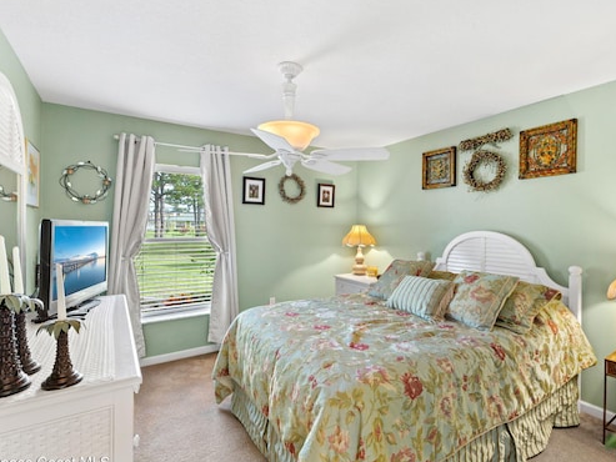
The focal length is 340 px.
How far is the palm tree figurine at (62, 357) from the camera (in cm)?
114.8
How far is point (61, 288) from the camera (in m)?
1.17
